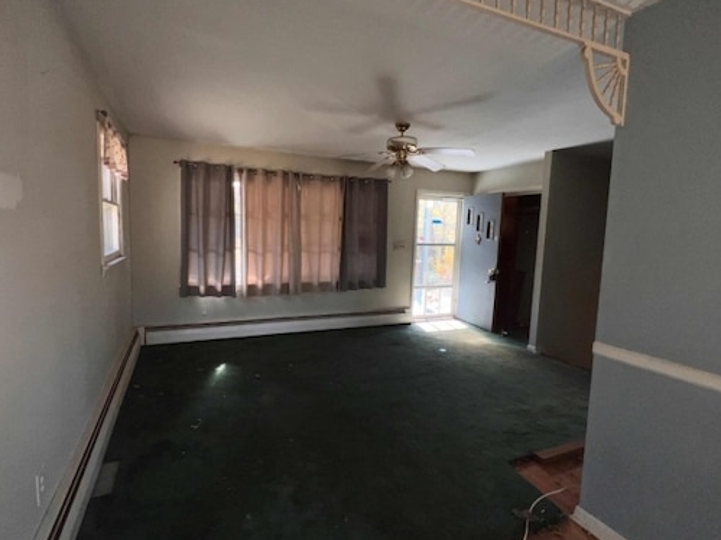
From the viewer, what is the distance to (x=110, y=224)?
2735mm

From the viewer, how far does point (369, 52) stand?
1.83 m

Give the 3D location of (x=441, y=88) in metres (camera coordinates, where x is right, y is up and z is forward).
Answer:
(0.51, 1.17, 2.27)

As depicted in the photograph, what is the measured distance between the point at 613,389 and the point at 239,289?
3618mm

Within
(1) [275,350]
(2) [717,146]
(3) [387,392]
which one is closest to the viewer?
(2) [717,146]

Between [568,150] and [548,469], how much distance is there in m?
3.25

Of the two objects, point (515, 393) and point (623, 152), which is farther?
point (515, 393)

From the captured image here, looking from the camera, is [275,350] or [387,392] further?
[275,350]

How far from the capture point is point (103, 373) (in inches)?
88.7

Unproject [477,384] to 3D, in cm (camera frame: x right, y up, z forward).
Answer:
(103, -102, 317)

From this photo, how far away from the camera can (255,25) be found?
62.4 inches

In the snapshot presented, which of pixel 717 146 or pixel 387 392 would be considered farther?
pixel 387 392

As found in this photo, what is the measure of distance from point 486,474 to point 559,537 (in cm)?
43

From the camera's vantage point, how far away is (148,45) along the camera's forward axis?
1.75 m

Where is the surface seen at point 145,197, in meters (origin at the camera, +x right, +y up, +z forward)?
(-2.34, 0.79, 3.61)

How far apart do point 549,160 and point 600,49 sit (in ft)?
9.36

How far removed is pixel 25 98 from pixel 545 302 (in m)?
4.54

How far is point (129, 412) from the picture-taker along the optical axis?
7.74 ft

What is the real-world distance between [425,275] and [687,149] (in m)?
4.17

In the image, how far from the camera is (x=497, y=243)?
4.64m

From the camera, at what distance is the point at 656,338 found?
1410mm

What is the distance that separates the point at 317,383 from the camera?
3.04 meters

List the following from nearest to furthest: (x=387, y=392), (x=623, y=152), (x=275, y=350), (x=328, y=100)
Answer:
(x=623, y=152), (x=328, y=100), (x=387, y=392), (x=275, y=350)
